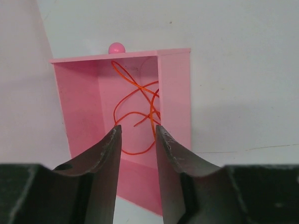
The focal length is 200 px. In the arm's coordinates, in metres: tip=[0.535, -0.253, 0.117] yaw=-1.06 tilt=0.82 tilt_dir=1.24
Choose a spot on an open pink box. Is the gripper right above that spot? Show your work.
Open pink box: at (174, 99)
Spot straight below the gripper: (168, 111)
Gap right in the picture ~ 0.003 m
Gap up in the picture ~ 0.012 m
Picture right, in the arm's axes = (cos(yaw), sin(yaw)) = (cos(-1.06), sin(-1.06)) = (0.489, -0.872)
Picture up, in the arm's axes = (-sin(yaw), cos(yaw)) = (0.872, 0.489)
Move = gap right * picture right + gap up * picture up = 0.003 * (0.489, -0.872) + 0.012 * (0.872, 0.489) = (0.012, 0.003) m
New position = tip + move = (0.535, -0.253) + (0.012, 0.003) = (0.547, -0.250) m
Distance to move = sqrt(0.012**2 + 0.003**2) = 0.012 m
Lined up (within 0.02 m)? 0.012 < 0.02, so yes
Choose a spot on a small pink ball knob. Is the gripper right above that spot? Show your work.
Small pink ball knob: at (116, 48)
Spot straight below the gripper: (168, 111)
Gap right in the picture ~ -0.068 m
Gap up in the picture ~ 0.058 m
Picture right, in the arm's axes = (cos(yaw), sin(yaw)) = (cos(-1.06), sin(-1.06)) = (0.489, -0.872)
Picture up, in the arm's axes = (-sin(yaw), cos(yaw)) = (0.872, 0.489)
Move = gap right * picture right + gap up * picture up = -0.068 * (0.489, -0.872) + 0.058 * (0.872, 0.489) = (0.017, 0.088) m
New position = tip + move = (0.535, -0.253) + (0.017, 0.088) = (0.552, -0.165) m
Distance to move = sqrt(0.017**2 + 0.088**2) = 0.090 m
Lined up (within 0.02 m)? 0.090 >= 0.02, so no
